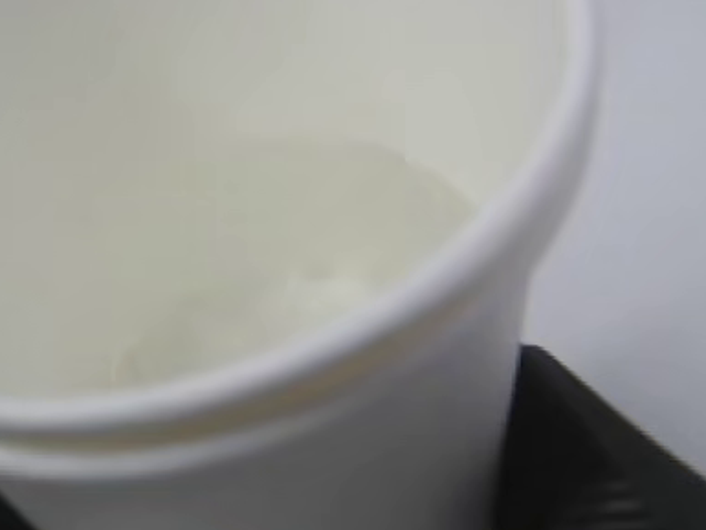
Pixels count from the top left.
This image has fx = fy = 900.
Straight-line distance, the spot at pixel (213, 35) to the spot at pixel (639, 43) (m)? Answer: 0.306 m.
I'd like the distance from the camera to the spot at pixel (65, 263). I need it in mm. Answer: 119 mm.
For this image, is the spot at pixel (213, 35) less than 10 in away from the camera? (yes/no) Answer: Yes.
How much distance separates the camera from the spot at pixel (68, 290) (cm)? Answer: 12.1 cm.
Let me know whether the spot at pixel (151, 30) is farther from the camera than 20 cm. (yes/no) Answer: No.
